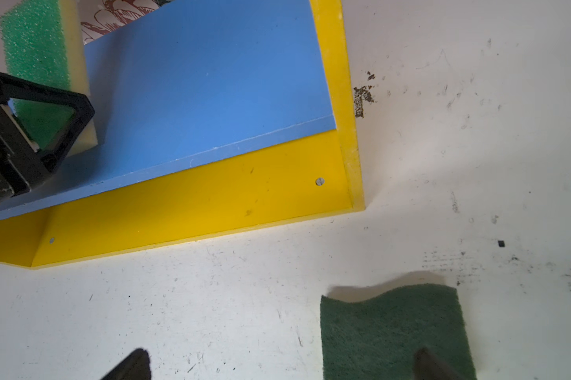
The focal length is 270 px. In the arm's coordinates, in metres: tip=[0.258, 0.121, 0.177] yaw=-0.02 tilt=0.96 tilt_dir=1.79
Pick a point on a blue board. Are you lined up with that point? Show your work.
Blue board: pixel (208, 82)
Where the gripper would land if lowered straight down: (337, 352)
Gap right in the picture ≈ -0.065 m
Gap up in the picture ≈ 0.180 m
Picture right, in the arm's axes = (cos(yaw), sin(yaw)) = (cos(-0.02), sin(-0.02)) = (1.000, -0.020)
Picture up, in the arm's axes = (-sin(yaw), cos(yaw)) = (0.020, 1.000)
Move = gap right * picture right + gap up * picture up = -0.065 * (1.000, -0.020) + 0.180 * (0.020, 1.000) = (-0.061, 0.181) m
New position = tip + move = (0.258, 0.121) + (-0.061, 0.181) = (0.197, 0.302) m
Distance to move = sqrt((-0.061)^2 + 0.181^2) = 0.191 m
Lined up (within 0.02 m)? 0.191 >= 0.02, so no
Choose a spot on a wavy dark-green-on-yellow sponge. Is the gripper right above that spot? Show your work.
Wavy dark-green-on-yellow sponge: pixel (375, 332)
Where the gripper would land if lowered straight down: (337, 352)
Gap right in the picture ≈ 0.033 m
Gap up in the picture ≈ 0.013 m
Picture right, in the arm's axes = (cos(yaw), sin(yaw)) = (cos(-0.02), sin(-0.02)) = (1.000, -0.020)
Picture up, in the arm's axes = (-sin(yaw), cos(yaw)) = (0.020, 1.000)
Move = gap right * picture right + gap up * picture up = 0.033 * (1.000, -0.020) + 0.013 * (0.020, 1.000) = (0.033, 0.012) m
New position = tip + move = (0.258, 0.121) + (0.033, 0.012) = (0.291, 0.133) m
Distance to move = sqrt(0.033^2 + 0.012^2) = 0.035 m
Lined up (within 0.02 m)? 0.035 >= 0.02, so no
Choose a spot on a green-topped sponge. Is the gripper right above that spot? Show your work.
Green-topped sponge: pixel (40, 28)
Where the gripper would land if lowered straight down: (337, 352)
Gap right in the picture ≈ -0.179 m
Gap up in the picture ≈ 0.211 m
Picture right, in the arm's axes = (cos(yaw), sin(yaw)) = (cos(-0.02), sin(-0.02)) = (1.000, -0.020)
Picture up, in the arm's axes = (-sin(yaw), cos(yaw)) = (0.020, 1.000)
Move = gap right * picture right + gap up * picture up = -0.179 * (1.000, -0.020) + 0.211 * (0.020, 1.000) = (-0.175, 0.215) m
New position = tip + move = (0.258, 0.121) + (-0.175, 0.215) = (0.083, 0.336) m
Distance to move = sqrt((-0.175)^2 + 0.215^2) = 0.277 m
Lined up (within 0.02 m)? 0.277 >= 0.02, so no
